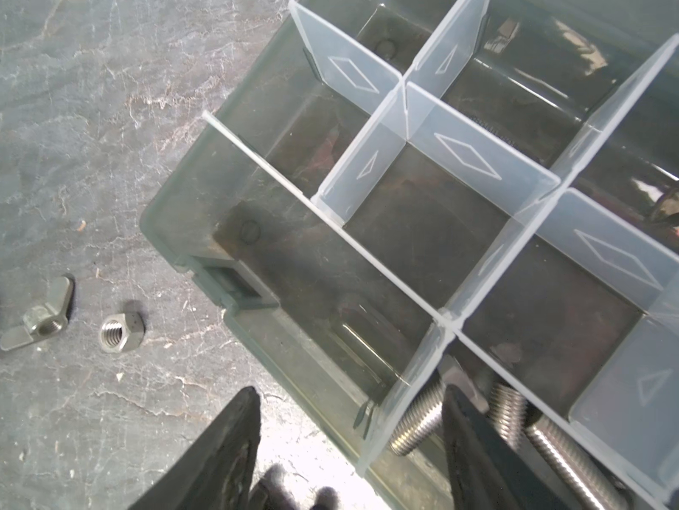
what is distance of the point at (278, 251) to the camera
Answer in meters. The point at (278, 251) sits about 0.183 meters away.
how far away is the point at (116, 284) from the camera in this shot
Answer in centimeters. Maybe 21.4 centimeters.
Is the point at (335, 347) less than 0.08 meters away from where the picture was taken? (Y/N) N
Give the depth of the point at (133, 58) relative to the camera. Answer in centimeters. Roughly 23.4 centimeters.
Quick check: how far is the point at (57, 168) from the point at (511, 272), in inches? Close to 13.5 inches.
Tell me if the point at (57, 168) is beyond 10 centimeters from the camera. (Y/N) Y
